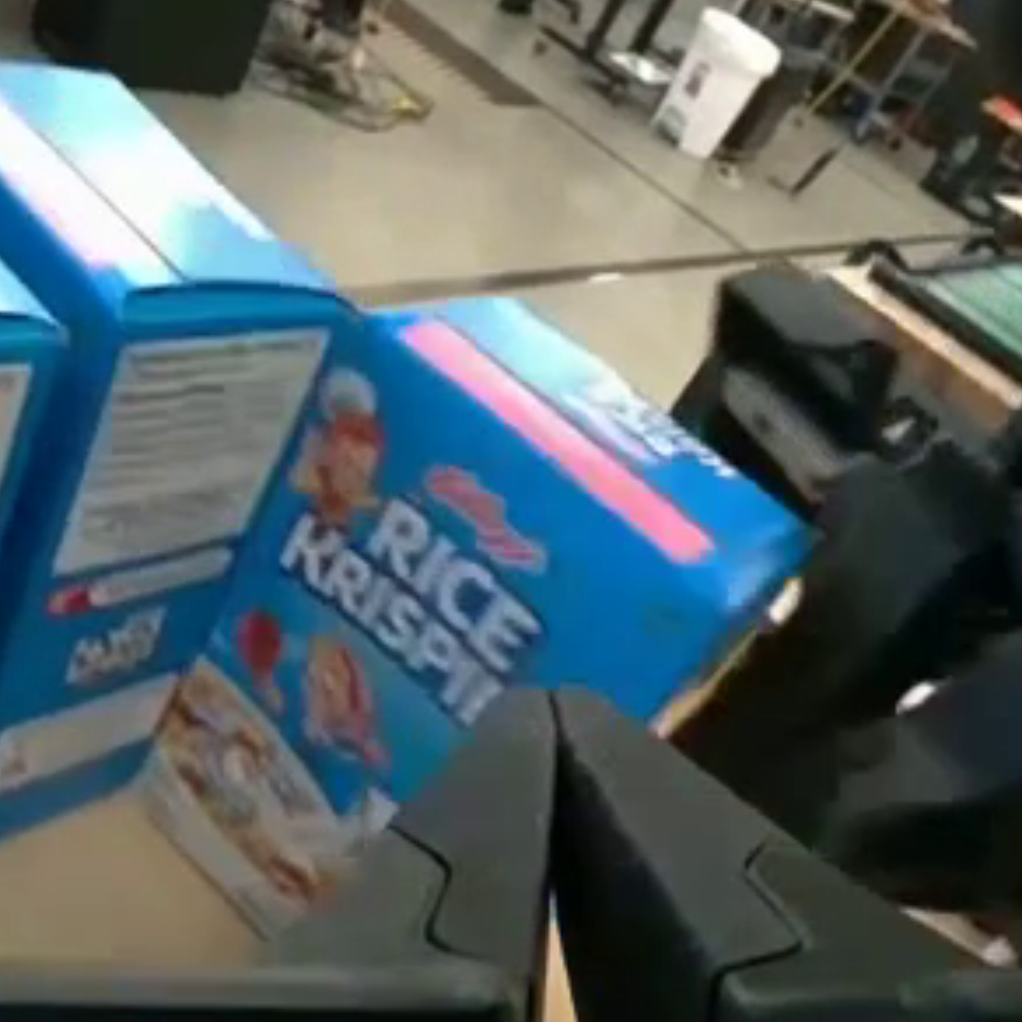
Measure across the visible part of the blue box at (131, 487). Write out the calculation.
True span ≈ 11.7 cm
Opposite edges: (97, 74), (151, 730)
Span in the image = sqrt((151 - 97)^2 + (730 - 74)^2) = 658 px
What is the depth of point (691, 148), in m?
5.197
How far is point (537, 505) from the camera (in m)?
0.164
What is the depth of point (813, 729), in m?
0.178
